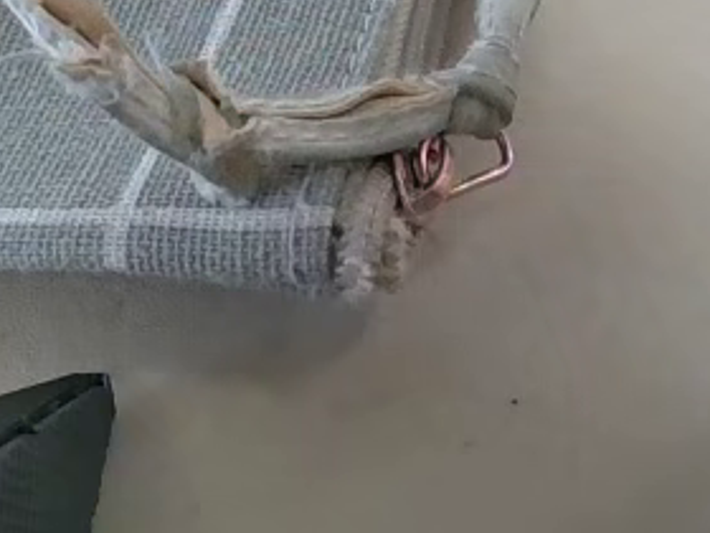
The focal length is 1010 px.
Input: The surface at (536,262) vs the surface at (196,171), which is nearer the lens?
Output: the surface at (196,171)
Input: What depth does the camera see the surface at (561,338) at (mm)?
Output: about 110 mm
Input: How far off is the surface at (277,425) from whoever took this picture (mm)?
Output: about 103 mm
